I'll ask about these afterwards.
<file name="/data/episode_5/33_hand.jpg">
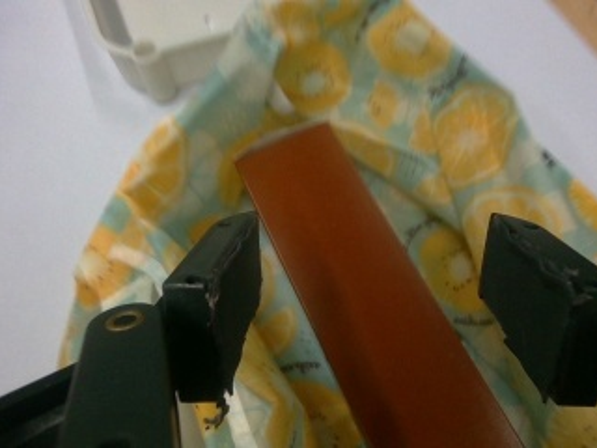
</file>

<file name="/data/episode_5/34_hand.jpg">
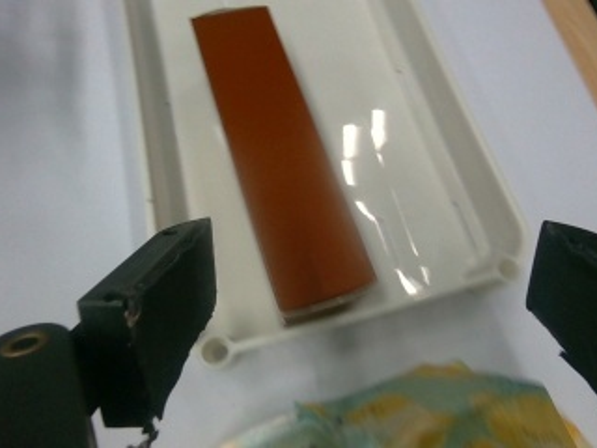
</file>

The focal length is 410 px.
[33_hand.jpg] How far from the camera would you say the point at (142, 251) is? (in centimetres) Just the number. 19.8
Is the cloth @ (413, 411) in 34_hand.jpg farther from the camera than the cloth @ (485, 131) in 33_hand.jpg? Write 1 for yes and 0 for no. 0
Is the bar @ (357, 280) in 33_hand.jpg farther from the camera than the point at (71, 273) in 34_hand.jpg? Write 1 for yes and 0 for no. 0
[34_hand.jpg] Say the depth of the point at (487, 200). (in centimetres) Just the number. 24.7
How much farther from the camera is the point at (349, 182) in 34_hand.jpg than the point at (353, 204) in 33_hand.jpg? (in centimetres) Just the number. 9.7
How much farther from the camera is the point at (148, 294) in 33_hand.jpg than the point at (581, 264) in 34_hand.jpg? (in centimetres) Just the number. 13.5
